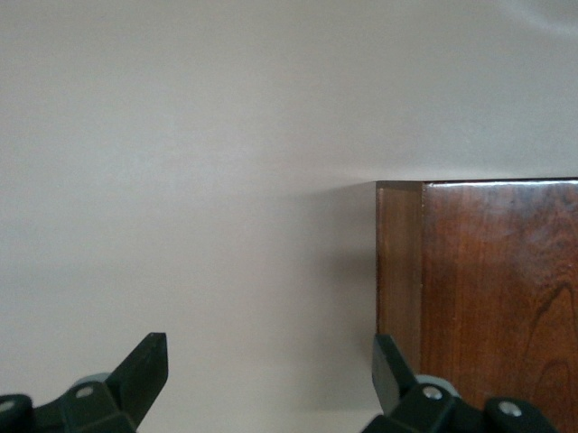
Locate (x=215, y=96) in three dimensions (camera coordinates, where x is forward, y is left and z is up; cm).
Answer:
(56.9, 12.5, 20.3)

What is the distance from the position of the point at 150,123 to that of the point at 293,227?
294 millimetres

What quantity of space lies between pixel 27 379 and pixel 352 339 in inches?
23.12

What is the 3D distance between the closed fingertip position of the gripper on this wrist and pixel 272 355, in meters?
0.487

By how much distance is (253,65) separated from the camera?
1.846ft

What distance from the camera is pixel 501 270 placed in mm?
378

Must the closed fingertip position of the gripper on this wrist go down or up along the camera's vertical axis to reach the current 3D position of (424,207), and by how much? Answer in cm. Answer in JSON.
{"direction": "up", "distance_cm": 7.6}

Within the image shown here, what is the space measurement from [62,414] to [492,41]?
0.689 meters

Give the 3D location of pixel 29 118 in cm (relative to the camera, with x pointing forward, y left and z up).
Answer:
(57.5, 43.5, 16.9)

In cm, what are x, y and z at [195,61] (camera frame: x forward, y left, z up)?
(56.3, 15.6, 25.7)

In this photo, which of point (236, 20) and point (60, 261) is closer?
point (236, 20)

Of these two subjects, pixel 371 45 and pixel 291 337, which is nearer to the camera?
pixel 371 45

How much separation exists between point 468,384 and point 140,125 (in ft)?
1.952

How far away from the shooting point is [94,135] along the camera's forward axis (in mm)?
578

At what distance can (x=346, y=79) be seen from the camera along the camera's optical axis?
1.849 feet

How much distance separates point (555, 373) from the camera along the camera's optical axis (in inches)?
15.40

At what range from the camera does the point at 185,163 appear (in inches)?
22.92

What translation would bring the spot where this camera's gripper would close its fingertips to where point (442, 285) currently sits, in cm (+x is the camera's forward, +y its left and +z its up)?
(21.7, -17.5, -0.9)

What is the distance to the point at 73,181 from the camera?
1.924 feet

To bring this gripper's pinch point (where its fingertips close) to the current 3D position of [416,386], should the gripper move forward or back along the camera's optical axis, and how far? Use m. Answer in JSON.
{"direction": "back", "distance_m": 0.049}

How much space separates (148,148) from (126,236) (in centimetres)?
15.5

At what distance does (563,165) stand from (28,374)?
0.995 meters

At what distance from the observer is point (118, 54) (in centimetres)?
56.3

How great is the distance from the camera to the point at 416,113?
56.8cm
